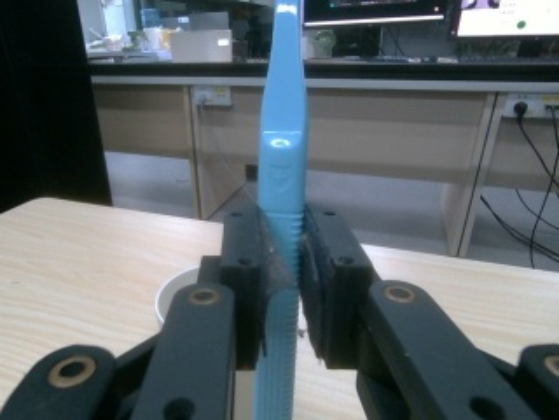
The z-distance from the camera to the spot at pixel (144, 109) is 1.73m.
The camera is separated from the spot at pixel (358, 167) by 1.61m.
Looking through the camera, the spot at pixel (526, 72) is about 1.15m away.
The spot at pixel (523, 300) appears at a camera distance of 0.40m.
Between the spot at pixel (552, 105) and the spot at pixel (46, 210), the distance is 1.53m.
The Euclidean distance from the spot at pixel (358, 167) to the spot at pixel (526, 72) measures 0.63m.
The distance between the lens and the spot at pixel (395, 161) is 1.56m.
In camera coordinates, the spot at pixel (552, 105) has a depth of 1.35m.
